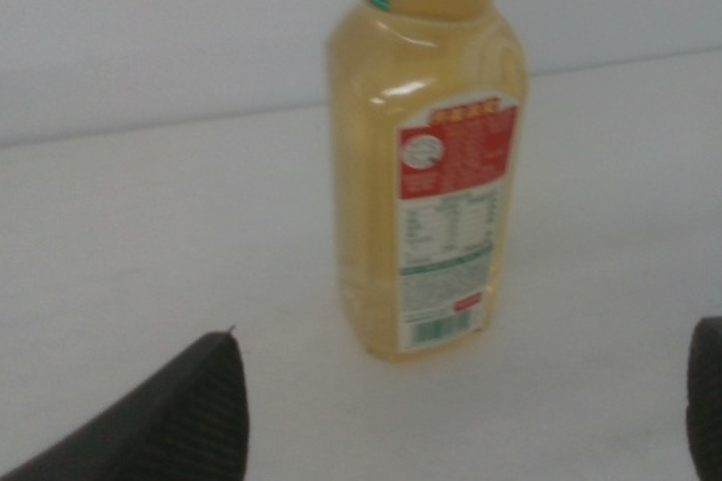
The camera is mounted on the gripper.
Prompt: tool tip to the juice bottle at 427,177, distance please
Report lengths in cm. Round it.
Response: roughly 12 cm

